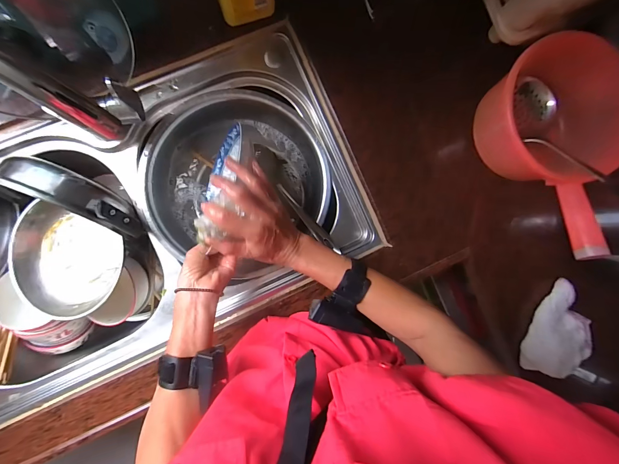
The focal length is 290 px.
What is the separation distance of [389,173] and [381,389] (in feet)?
1.220

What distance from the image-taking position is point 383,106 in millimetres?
509

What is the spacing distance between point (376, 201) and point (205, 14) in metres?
0.407

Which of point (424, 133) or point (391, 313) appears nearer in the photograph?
point (391, 313)

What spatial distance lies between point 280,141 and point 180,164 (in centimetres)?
19.5

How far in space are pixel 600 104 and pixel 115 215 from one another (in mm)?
788

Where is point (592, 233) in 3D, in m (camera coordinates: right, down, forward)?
(0.398, 0.002, 0.412)

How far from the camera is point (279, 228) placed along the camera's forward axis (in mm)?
374

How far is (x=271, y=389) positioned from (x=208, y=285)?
5.90 inches

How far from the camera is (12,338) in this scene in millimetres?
524

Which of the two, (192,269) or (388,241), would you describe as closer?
(192,269)

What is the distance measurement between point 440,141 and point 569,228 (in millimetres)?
236

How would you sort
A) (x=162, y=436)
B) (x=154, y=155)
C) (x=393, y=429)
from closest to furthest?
(x=393, y=429), (x=162, y=436), (x=154, y=155)

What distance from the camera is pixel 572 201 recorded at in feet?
1.431

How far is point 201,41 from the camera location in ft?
1.580

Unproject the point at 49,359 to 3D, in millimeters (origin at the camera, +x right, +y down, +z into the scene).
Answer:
(-511, 250, 575)

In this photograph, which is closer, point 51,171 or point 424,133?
point 51,171

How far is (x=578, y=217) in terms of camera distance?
427 mm

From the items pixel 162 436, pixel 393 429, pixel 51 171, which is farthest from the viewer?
pixel 51 171

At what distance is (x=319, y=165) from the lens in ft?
1.731

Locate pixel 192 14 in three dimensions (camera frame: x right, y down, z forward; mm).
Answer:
(-181, -338, 455)

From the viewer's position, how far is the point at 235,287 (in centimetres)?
51.5

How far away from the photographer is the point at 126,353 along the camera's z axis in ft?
1.621
